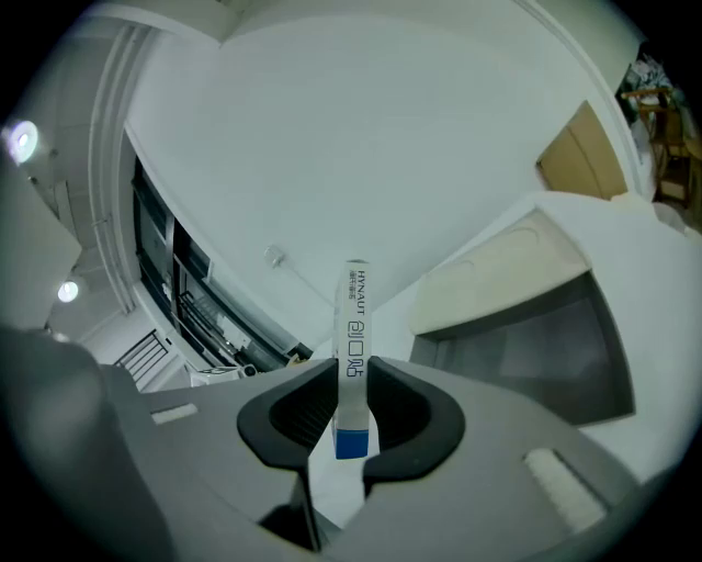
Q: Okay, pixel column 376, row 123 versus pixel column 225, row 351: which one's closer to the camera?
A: The nearer one is pixel column 376, row 123.
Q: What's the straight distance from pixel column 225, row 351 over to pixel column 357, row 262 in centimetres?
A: My estimate is 279 cm.
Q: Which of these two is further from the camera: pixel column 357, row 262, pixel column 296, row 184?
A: That would be pixel column 296, row 184.
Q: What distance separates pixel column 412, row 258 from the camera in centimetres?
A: Its depth is about 62 cm.
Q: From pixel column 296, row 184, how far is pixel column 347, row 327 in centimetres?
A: Estimated: 67 cm.
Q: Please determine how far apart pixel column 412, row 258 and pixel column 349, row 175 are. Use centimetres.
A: Looks like 39 cm.
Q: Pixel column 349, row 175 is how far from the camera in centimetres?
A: Pixel column 349, row 175 sits about 54 cm away.
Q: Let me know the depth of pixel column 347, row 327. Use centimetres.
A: About 10 cm from the camera.
